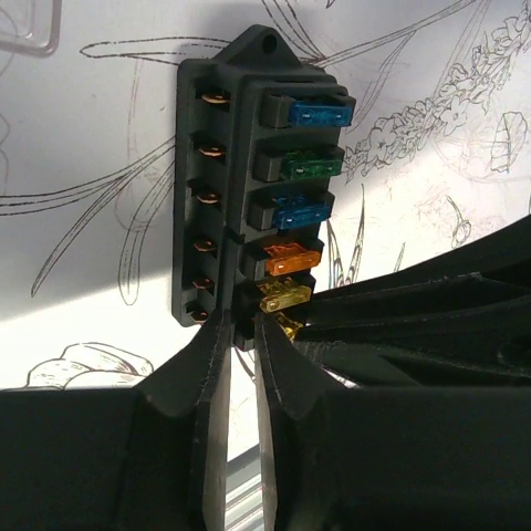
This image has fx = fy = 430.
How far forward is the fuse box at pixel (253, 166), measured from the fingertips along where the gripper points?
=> 19 millimeters along the approach axis.
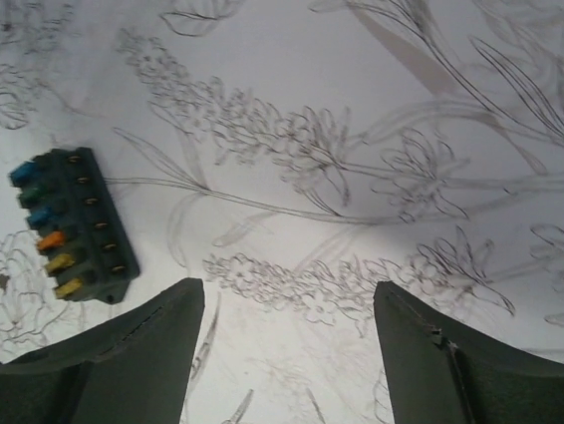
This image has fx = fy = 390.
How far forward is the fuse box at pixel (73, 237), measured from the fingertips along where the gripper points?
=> 73 millimeters along the approach axis.
